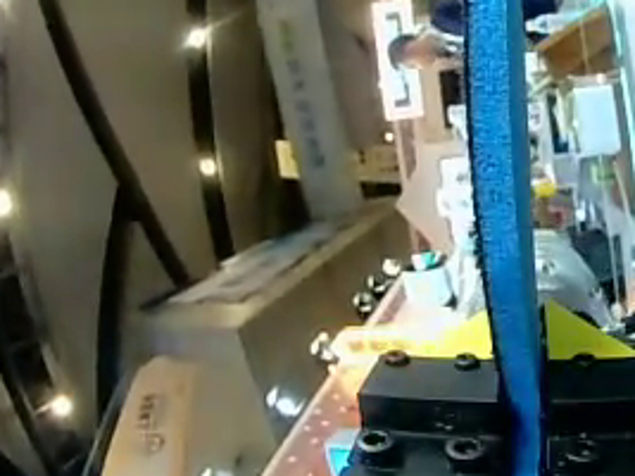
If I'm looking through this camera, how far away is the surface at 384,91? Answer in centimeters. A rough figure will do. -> 663 centimetres
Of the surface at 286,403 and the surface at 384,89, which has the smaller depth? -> the surface at 286,403
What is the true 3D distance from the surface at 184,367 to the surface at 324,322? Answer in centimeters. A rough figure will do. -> 184 centimetres
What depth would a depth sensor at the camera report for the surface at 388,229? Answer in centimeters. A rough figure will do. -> 735 centimetres
